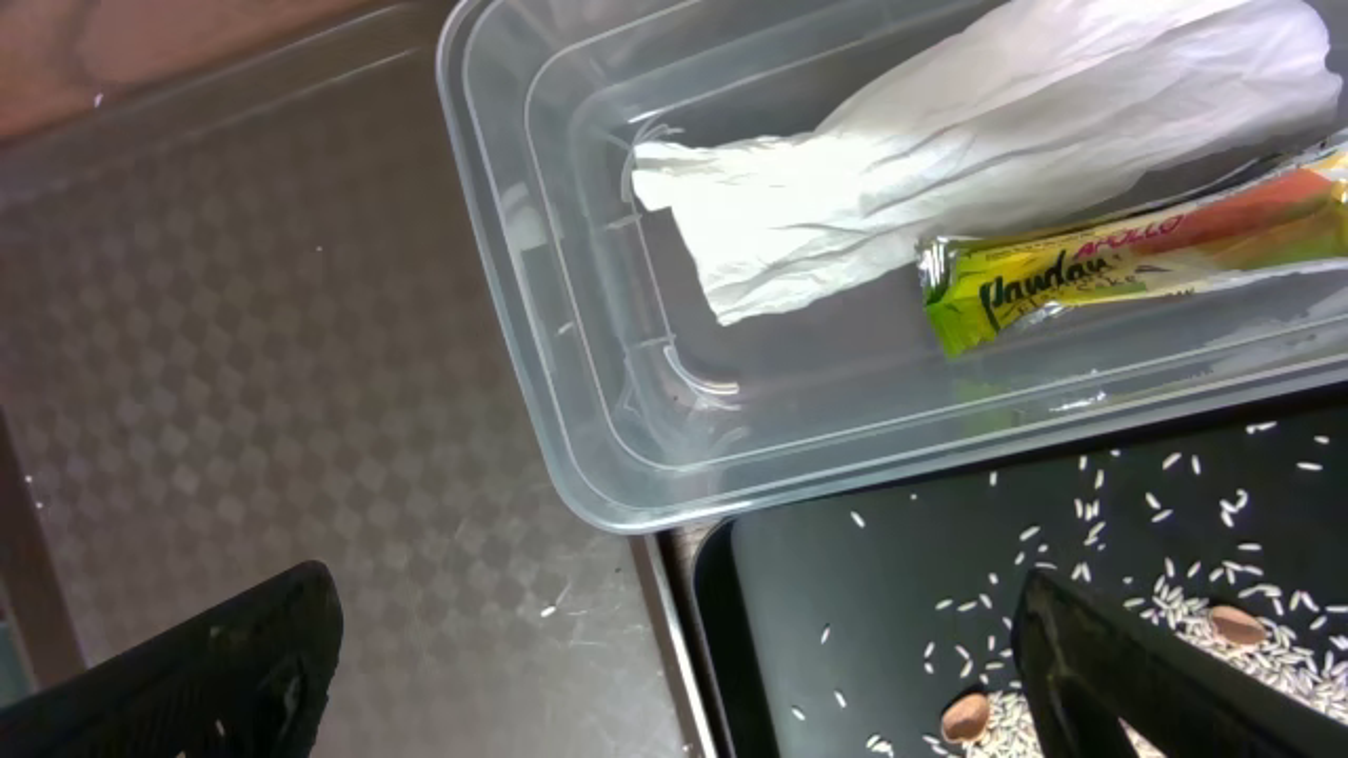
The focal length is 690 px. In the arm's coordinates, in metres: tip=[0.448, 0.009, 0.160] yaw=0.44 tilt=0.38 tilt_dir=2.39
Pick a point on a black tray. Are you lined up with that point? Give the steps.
Black tray: pixel (797, 571)
Where the gripper would land: (710, 506)
Gap right in the picture ~ 0.024 m
Gap up in the picture ~ -0.051 m
Picture right, in the arm's axes = (cos(yaw), sin(yaw)) = (cos(0.44), sin(0.44)) = (0.905, 0.426)
Picture up, in the arm's axes = (-sin(yaw), cos(yaw)) = (-0.426, 0.905)
Move = gap right * picture right + gap up * picture up = 0.024 * (0.905, 0.426) + (-0.051) * (-0.426, 0.905) = (0.043, -0.036) m
Target = tip + move = (0.448, 0.009) + (0.043, -0.036) = (0.491, -0.027) m
Length of the move = sqrt(0.043**2 + (-0.036)**2) = 0.056 m
Lined up (within 0.02 m)? 0.056 >= 0.02, so no
